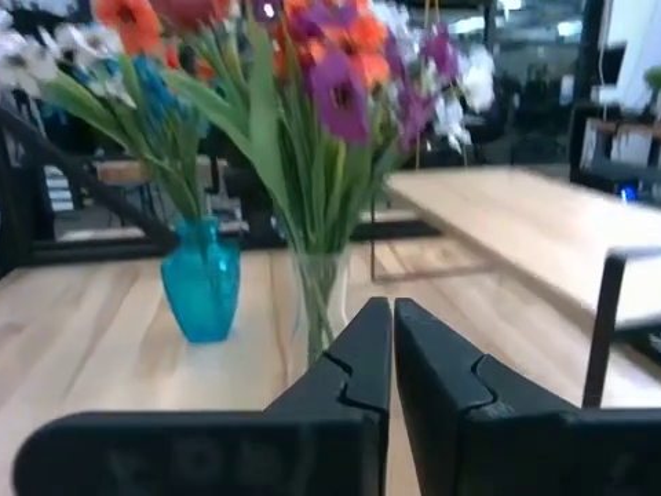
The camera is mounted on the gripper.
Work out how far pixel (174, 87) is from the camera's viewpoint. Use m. I'd say 0.284 meters.
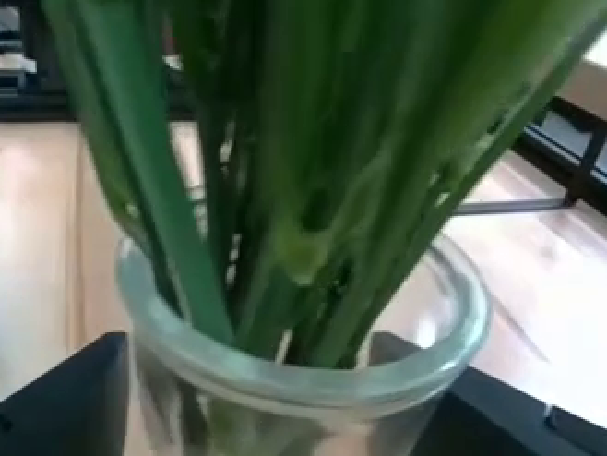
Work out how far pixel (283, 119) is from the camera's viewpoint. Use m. I'd say 0.063 meters.
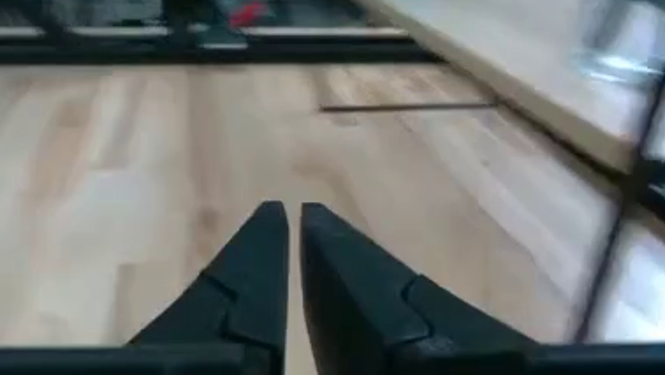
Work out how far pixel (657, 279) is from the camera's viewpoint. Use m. I'd say 0.406 meters.
